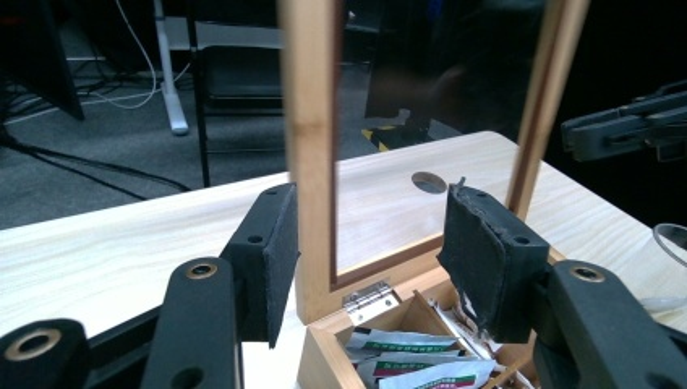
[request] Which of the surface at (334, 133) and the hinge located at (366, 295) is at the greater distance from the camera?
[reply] The hinge located at (366, 295).
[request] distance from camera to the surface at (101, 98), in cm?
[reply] About 172.8 cm.
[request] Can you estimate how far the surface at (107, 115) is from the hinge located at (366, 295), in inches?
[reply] About 71.6 in.
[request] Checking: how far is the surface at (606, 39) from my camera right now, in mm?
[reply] About 875 mm.
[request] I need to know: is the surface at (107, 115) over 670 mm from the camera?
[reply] Yes.
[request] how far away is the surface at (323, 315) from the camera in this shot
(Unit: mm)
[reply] About 220 mm.
